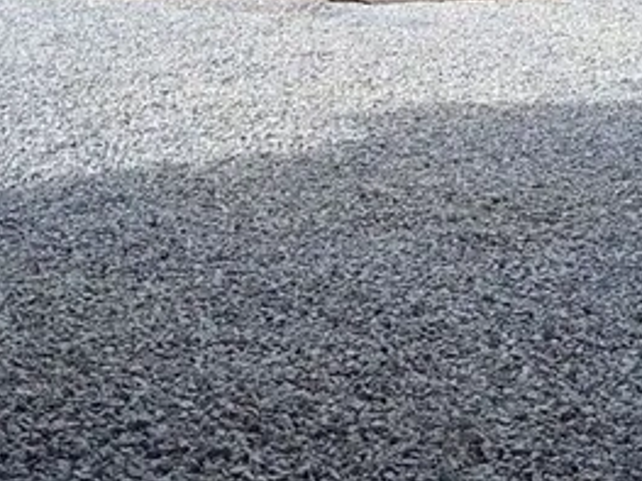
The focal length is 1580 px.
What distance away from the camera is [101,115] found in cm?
772

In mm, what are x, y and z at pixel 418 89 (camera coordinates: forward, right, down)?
(8468, 528, -819)

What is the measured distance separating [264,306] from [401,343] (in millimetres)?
513

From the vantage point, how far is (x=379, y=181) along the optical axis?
6.35 meters

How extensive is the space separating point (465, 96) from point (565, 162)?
5.38 feet

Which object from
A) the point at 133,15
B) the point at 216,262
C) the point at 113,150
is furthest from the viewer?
the point at 133,15

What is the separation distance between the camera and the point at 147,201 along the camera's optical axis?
6010mm

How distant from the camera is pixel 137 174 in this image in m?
6.46

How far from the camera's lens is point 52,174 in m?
6.46

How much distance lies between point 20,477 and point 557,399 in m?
1.36

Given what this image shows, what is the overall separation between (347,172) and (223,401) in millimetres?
2651

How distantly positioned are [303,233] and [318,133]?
5.95 ft

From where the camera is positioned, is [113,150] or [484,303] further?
[113,150]

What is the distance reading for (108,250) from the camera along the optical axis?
5.33 meters

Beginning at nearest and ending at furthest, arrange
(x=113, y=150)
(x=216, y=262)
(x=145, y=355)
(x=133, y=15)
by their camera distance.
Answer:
(x=145, y=355) → (x=216, y=262) → (x=113, y=150) → (x=133, y=15)

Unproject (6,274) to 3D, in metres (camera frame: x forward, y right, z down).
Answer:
(5.04, -0.99, 0.11)

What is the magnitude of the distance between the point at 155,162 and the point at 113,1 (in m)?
6.02

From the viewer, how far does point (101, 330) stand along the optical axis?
4497 millimetres

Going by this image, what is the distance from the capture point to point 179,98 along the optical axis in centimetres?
820

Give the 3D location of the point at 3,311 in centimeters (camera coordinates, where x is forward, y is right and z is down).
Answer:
(466, -92, 20)

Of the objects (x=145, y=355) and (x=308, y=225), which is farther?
(x=308, y=225)

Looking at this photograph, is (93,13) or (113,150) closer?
(113,150)

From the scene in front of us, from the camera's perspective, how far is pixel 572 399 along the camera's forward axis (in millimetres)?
4015
